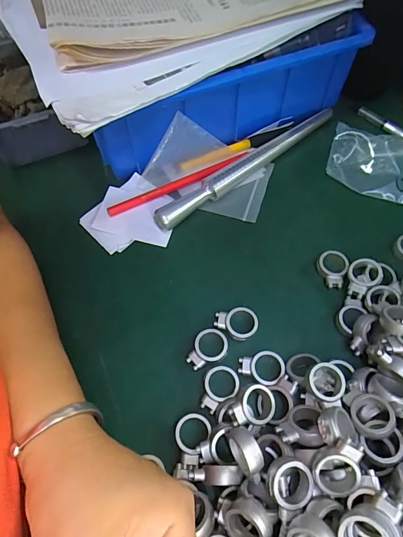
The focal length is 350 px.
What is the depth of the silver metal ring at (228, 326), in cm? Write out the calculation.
Endpoints: (213, 323), (258, 323)
Physical size ≈ 3.6 cm
Size in pixels = 258 - 213 = 45 px
Depth = focal length × physical size / size in pixels = 350 × 3.6 / 45 = 28.0 cm
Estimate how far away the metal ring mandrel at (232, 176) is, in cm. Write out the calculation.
Endpoints: (157, 224), (332, 112)
Physical size ≈ 21.2 cm
Size in pixels = √((332 - 157)² + (224 - 112)²) = 208 px
Depth = focal length × physical size / size in pixels = 350 × 21.2 / 208 = 35.7 cm
